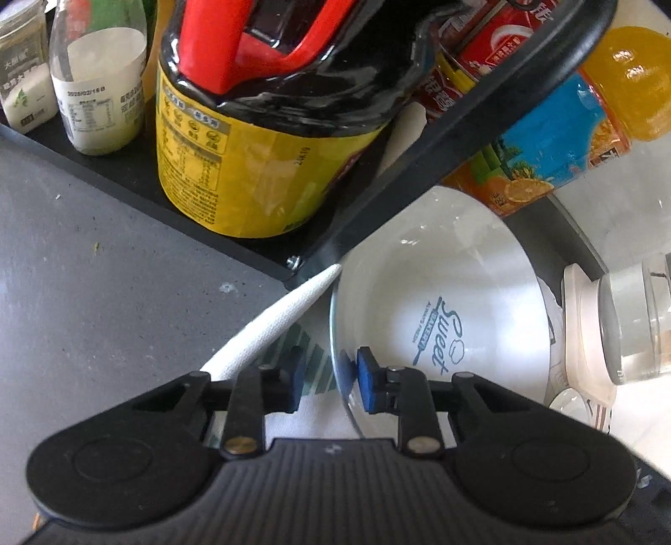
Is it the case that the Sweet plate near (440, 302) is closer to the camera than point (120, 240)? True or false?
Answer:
false
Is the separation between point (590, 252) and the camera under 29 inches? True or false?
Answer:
true
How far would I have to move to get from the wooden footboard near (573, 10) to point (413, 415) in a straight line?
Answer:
I can't see the wooden footboard here.
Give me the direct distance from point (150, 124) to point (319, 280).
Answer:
The estimated distance from point (319, 280) to point (150, 124) is 5.3 inches.
